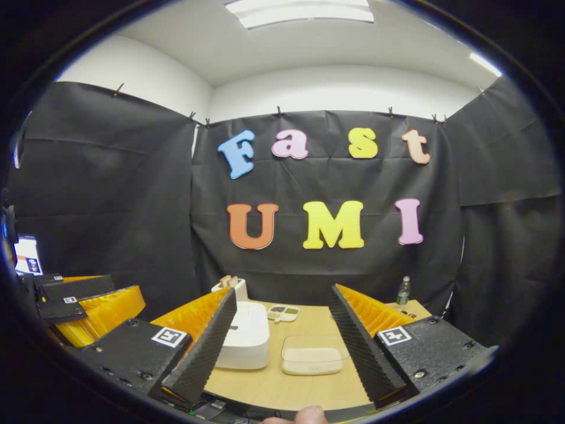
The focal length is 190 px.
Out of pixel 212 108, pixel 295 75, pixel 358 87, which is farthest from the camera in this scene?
pixel 212 108

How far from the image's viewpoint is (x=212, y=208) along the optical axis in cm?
110.7

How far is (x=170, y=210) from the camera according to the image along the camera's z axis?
1.011 meters

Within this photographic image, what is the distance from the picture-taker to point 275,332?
0.673 m

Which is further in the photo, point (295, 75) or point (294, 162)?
point (295, 75)

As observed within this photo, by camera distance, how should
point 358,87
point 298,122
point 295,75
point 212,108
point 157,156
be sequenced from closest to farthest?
point 157,156 → point 298,122 → point 358,87 → point 295,75 → point 212,108

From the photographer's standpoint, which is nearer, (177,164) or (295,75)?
(177,164)

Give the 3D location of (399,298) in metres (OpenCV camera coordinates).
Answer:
(0.573, 0.473, 0.700)

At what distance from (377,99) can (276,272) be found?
6.321 ft

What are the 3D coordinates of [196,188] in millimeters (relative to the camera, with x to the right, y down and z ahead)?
(-540, -168, 1098)

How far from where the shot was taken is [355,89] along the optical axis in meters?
1.434

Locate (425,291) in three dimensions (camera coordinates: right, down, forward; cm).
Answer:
(95.1, 58.8, 87.6)

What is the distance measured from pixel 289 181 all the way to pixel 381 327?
111.5 centimetres

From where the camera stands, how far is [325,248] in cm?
106.8

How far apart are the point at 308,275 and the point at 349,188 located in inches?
25.29

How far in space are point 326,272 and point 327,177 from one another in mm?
645

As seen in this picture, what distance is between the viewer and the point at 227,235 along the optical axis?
1.115m

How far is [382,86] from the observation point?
1.349m

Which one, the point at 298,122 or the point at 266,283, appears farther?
the point at 298,122

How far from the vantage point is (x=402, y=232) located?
3.235 feet

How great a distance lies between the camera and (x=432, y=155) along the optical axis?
101.0 centimetres

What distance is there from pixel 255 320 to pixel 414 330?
587 mm

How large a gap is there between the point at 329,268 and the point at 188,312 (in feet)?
3.417
